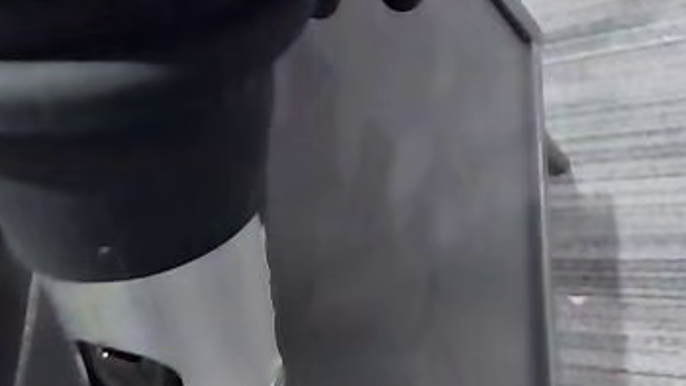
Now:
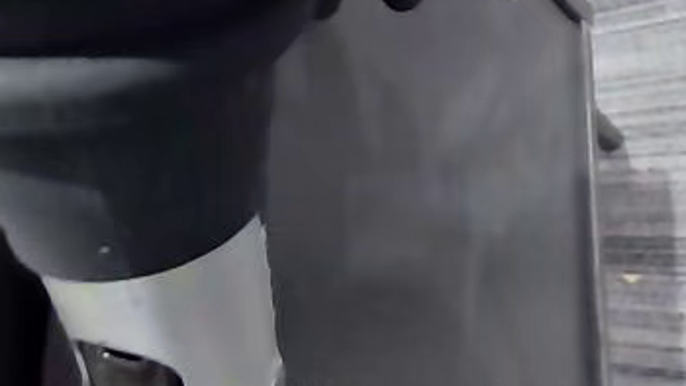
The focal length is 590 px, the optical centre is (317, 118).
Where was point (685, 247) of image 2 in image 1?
[628, 270]
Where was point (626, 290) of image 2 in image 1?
[573, 312]
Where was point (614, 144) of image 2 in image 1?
[561, 168]
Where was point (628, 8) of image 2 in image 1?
[574, 40]
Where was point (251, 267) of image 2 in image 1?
on the gripper
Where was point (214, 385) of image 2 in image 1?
on the gripper
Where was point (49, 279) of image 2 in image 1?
on the gripper
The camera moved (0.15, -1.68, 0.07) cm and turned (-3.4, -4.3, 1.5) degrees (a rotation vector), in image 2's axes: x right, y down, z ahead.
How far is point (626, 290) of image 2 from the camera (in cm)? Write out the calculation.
Match in image 1: (573, 312)
Lens distortion: small
Without the rotation = (573, 312) rotated by (3.4, 4.3, -1.5) degrees = (627, 273)
Parallax in y = 273 - 290 = -17 px
Pixels from centre = 273 - 118 = 155 px
Depth = (focal length · move down - pixels from centre · move ahead) / parallax = (590 · (-1.68) - 155 · 0.07) / (-17) = (-991.2 - 10.85) / (-17) = -1002.05 / (-17) = 58.9 cm
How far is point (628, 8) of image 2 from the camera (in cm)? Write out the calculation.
Match in image 1: (574, 40)
Lens distortion: small
Without the rotation = (574, 40) rotated by (3.4, 4.3, -1.5) degrees = (629, -7)
Parallax in y = -7 - 8 = -15 px
Pixels from centre = -7 - 118 = -125 px
Depth = (focal length · move down - pixels from centre · move ahead) / parallax = (590 · (-1.68) - (-125) · 0.07) / (-15) = (-991.2 - (-8.75)) / (-15) = -982.45 / (-15) = 65.5 cm
